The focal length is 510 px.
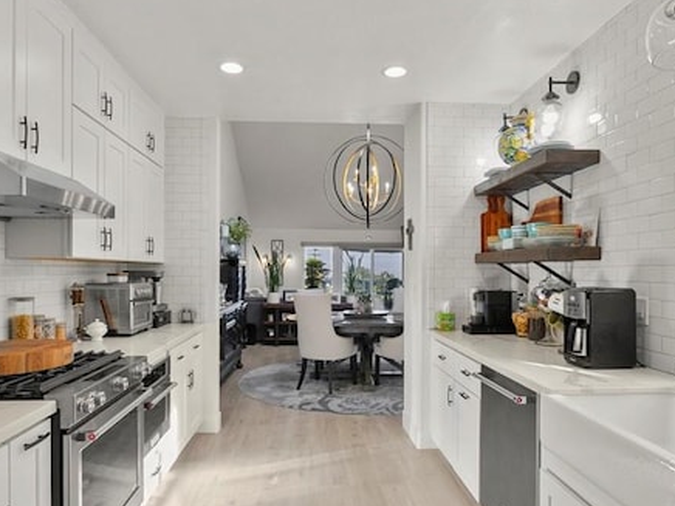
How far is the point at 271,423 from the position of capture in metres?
4.21

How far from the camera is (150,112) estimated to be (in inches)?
144

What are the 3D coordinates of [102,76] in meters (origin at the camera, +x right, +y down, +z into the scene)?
(-1.25, -0.94, 2.80)

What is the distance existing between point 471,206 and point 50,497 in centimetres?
311

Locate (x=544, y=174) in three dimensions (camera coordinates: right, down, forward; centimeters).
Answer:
(117, -44, 292)

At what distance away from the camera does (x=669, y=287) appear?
2.12 m

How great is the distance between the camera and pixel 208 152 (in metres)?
4.05

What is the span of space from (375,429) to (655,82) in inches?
119

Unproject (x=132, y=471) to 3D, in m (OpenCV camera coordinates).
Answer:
(-0.91, 0.97, 2.23)

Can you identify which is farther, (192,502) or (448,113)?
(448,113)

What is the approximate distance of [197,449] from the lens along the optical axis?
3.57 meters

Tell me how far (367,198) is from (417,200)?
3.00ft

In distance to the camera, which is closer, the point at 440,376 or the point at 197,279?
the point at 440,376

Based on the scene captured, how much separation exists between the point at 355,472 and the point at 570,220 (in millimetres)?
2020

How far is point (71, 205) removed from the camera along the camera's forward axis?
1.96 metres

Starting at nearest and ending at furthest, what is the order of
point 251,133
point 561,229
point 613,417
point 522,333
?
point 613,417 < point 561,229 < point 522,333 < point 251,133

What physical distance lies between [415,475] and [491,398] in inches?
42.6

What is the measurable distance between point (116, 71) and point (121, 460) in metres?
2.14

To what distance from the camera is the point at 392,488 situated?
9.68 feet

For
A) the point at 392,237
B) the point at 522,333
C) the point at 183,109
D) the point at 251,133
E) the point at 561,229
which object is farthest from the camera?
the point at 392,237

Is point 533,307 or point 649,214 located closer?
point 649,214

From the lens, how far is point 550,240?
8.96 feet

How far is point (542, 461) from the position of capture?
1.88 metres
